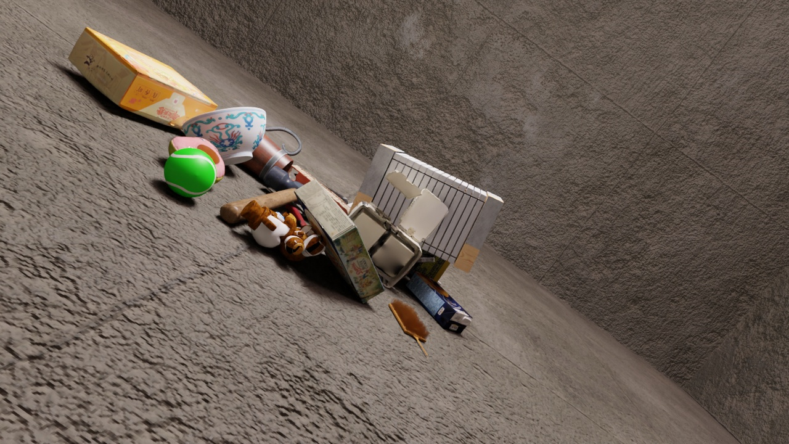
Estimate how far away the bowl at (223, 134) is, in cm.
99.0
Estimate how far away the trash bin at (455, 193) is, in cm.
109.0
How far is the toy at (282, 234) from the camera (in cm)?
78.0
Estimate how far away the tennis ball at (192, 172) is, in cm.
74.2
